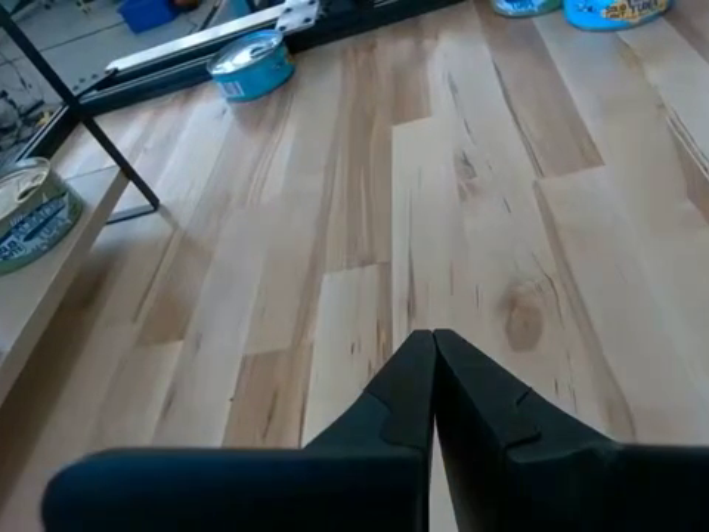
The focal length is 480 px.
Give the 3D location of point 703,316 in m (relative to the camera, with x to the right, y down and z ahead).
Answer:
(0.151, 0.022, 0.193)

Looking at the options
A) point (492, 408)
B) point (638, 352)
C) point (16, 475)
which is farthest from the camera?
point (16, 475)

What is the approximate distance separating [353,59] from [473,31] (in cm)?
12.0

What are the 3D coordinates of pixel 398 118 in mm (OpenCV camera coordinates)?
(36, -118, 384)

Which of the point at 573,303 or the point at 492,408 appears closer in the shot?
the point at 492,408

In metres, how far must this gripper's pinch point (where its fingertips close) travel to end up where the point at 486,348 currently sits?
0.123

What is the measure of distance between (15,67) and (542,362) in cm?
521.2

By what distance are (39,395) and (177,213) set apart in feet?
0.530

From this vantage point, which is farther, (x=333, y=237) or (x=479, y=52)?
(x=479, y=52)

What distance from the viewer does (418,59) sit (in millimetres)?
437

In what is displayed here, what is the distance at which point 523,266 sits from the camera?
24.5cm

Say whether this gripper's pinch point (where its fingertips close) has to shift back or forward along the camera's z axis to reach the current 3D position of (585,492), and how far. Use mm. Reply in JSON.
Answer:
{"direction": "back", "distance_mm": 69}

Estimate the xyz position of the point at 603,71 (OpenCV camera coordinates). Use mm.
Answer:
(181, -141, 333)

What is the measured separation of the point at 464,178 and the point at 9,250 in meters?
0.295

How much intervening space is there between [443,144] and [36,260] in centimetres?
28.5

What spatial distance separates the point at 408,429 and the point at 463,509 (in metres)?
0.027

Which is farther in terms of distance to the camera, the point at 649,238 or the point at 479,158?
the point at 479,158

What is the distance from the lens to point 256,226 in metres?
0.351

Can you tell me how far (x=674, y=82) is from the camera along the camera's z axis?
0.299 metres

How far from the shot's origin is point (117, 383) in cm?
29.3

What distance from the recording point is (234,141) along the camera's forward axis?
45.3cm

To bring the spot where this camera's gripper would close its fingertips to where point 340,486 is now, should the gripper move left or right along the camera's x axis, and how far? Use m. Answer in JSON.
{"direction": "left", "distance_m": 0.020}

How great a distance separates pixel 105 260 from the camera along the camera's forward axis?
38.9cm

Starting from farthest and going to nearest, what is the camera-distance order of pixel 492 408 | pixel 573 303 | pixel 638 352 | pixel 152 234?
pixel 152 234 → pixel 573 303 → pixel 638 352 → pixel 492 408

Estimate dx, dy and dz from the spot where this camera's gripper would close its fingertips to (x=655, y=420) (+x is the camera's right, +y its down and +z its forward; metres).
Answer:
(0.097, 0.040, 0.066)

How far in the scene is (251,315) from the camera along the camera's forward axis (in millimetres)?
291

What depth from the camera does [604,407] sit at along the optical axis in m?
0.185
